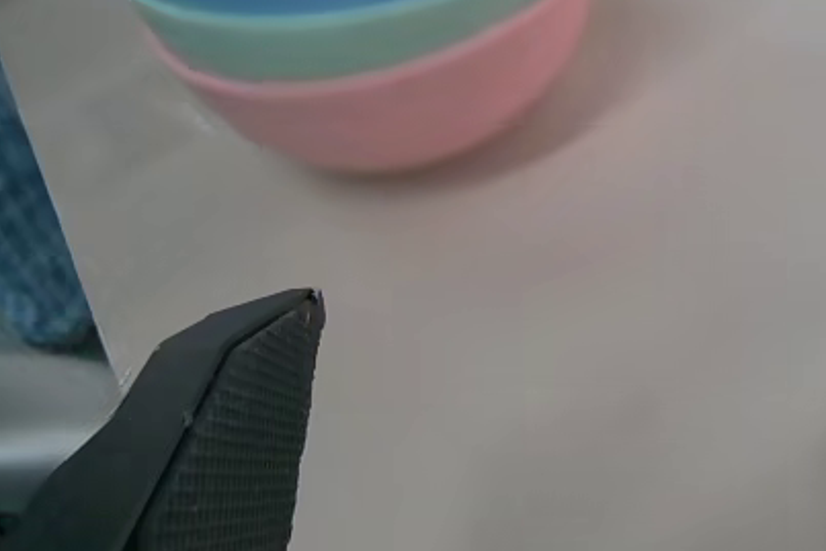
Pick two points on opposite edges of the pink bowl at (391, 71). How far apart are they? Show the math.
True span ≈ 11.0 cm
Opposite edges: (232, 122), (589, 10)
Span in pixels = √((589 - 232)² + (122 - 10)²) = 374 px
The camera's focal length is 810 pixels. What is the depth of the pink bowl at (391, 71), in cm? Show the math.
Distance = focal length · true span / span in pixels = 810 · 11.0 / 374 = 23.8 cm
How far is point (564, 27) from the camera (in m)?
0.233
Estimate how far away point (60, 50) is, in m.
0.355
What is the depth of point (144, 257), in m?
0.260
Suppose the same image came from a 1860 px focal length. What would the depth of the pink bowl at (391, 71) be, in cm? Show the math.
Distance = focal length · true span / span in pixels = 1860 · 11.0 / 374 = 54.7 cm
